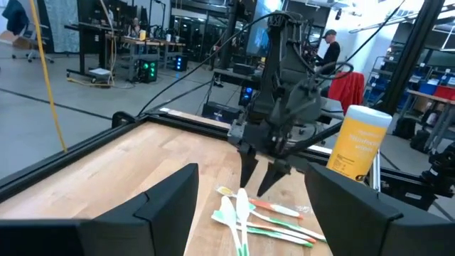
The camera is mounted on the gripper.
**Question:** gripper has to go right for the toothbrush seen at (223, 190)?
**Answer:** No.

**Question:** How far does the arm still need to advance before the fingertips are even with the toothbrush seen at (223, 190) in mm?
**Answer:** About 334 millimetres.

